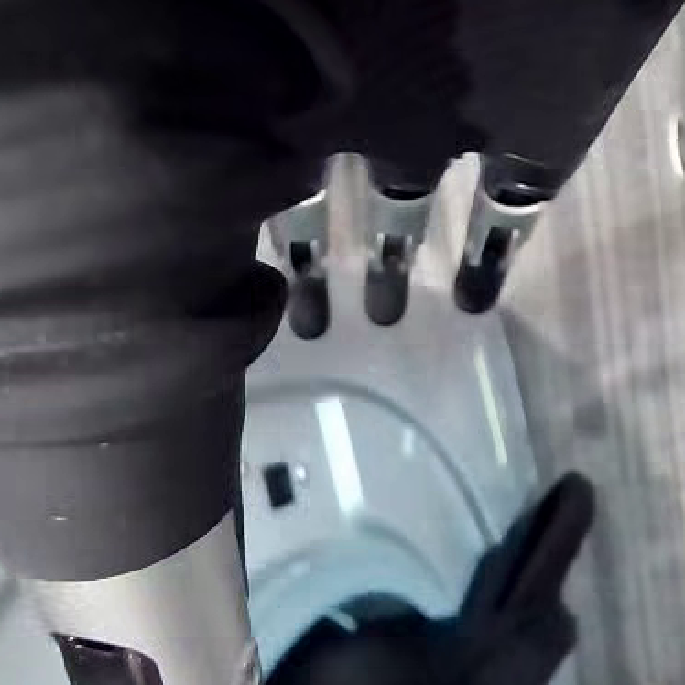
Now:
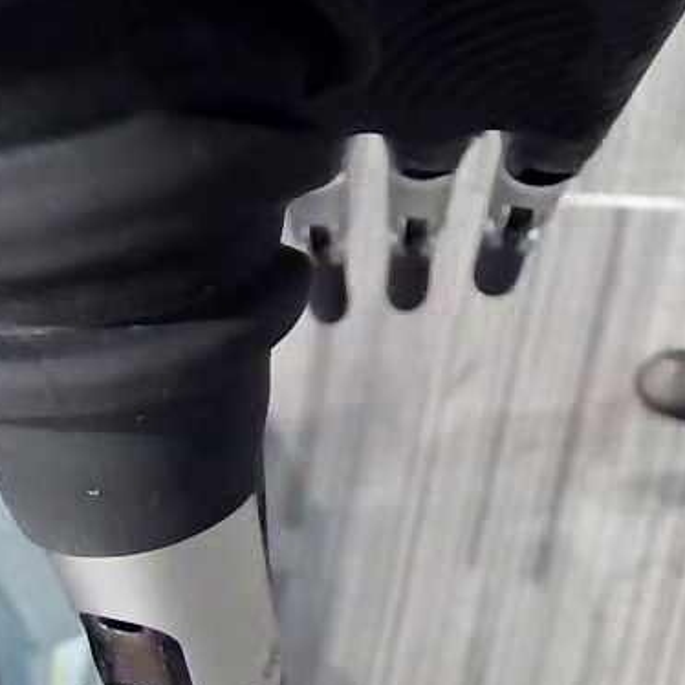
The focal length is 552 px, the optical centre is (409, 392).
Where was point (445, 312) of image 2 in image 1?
[677, 110]
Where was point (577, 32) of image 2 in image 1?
on the gripper
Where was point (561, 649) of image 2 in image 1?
out of view
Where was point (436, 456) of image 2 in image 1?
out of view
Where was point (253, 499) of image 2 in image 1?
on the gripper
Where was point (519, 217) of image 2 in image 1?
on the gripper
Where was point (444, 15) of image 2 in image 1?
on the gripper
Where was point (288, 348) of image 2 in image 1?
hidden
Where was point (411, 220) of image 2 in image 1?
on the gripper
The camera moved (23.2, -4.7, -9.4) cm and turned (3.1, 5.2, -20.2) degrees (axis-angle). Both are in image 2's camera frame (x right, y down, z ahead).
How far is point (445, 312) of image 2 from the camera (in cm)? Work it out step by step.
In image 1: (677, 110)
Lens distortion: small
With the camera's turn undone = (677, 110) rotated by (-3.1, -5.2, 20.2) degrees = (683, 251)
Disparity in x = 683 − 445 = 238 px
Pixels from centre = 683 − 409 = 274 px
Depth = (focal length × move right − pixels from centre × move ahead) ÷ disparity = (552 × 23.2 − 274 × (-9.4)) ÷ 238 = (12806.4 − (-2575.6)) ÷ 238 = 15382 ÷ 238 = 64.6 cm
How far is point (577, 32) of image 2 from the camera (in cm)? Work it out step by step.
In image 1: it moves with the camera, so can't triangulate
Depth ≈ 6.7 cm
